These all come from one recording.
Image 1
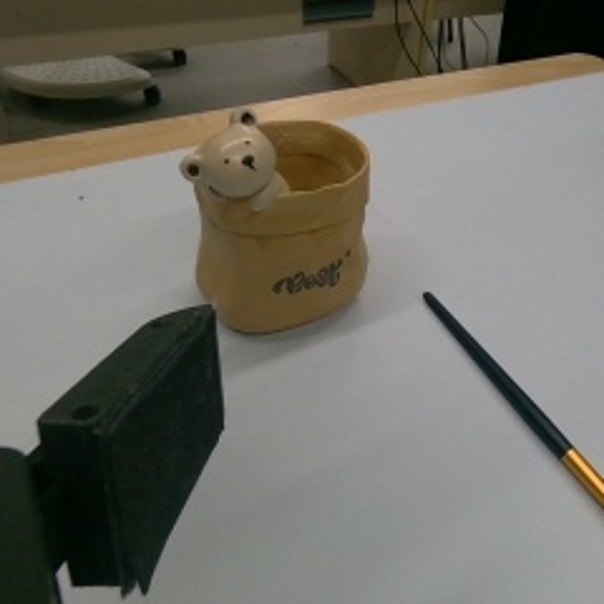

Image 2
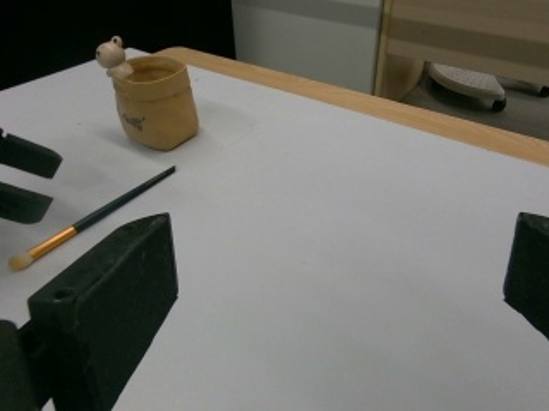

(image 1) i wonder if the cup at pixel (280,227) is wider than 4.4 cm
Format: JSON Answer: {"result": true}
